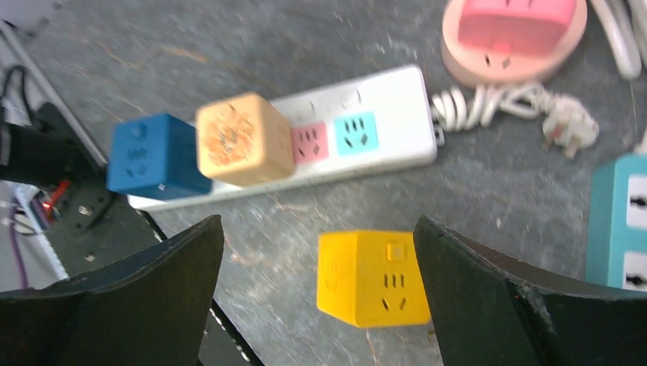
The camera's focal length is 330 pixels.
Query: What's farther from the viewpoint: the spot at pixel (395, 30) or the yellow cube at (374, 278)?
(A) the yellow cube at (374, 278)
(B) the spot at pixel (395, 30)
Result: (B)
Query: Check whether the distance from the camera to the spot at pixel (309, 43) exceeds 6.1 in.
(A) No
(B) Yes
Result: (B)
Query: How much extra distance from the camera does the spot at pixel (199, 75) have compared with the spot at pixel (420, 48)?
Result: 3 in
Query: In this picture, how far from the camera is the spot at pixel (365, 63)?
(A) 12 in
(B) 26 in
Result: (A)
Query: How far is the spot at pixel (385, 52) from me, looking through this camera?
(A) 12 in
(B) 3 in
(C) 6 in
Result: (A)
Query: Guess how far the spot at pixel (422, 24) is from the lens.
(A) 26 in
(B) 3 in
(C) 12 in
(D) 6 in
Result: (C)
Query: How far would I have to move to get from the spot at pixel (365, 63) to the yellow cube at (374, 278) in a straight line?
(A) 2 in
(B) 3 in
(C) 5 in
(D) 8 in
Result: (D)
